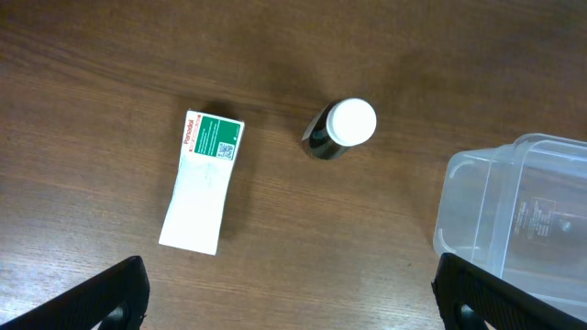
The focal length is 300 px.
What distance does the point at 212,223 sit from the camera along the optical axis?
0.842ft

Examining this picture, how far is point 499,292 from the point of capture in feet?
0.223

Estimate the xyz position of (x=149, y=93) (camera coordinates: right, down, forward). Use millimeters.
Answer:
(-140, -69, 285)

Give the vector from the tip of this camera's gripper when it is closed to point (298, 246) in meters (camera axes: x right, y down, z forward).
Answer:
(0.004, 0.047, 0.205)

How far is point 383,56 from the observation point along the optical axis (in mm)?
308

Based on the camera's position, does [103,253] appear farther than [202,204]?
Yes

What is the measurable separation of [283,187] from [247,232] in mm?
57

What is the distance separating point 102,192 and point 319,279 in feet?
0.750

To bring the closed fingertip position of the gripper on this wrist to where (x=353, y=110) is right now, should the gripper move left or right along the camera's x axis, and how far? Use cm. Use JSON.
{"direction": "right", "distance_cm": 3.8}

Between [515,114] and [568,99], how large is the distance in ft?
0.215

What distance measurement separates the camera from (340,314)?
30.6cm

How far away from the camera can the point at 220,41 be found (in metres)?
0.292

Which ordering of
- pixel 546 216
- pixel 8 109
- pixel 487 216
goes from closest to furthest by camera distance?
pixel 487 216
pixel 8 109
pixel 546 216

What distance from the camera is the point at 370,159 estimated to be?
0.307 m

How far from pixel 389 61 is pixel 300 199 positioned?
0.556ft

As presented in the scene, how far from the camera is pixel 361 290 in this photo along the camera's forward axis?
0.308m

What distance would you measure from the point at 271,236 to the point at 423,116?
7.87 inches

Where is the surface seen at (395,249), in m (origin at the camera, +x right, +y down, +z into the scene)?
(0.105, 0.088, 0.311)

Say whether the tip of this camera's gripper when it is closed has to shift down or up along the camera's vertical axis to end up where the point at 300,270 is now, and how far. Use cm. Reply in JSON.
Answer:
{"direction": "down", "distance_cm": 7.3}

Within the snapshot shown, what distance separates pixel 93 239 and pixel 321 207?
0.222 metres

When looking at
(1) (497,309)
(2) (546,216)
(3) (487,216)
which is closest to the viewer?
(1) (497,309)

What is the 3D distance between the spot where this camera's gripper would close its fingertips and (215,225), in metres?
0.177

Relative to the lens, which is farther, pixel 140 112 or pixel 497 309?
pixel 140 112

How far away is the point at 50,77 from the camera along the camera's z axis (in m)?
0.276

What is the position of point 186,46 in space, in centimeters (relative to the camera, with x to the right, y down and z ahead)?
(-10.6, -11.6, 28.8)

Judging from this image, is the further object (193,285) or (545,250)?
(545,250)

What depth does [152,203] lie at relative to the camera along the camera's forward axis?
286 millimetres
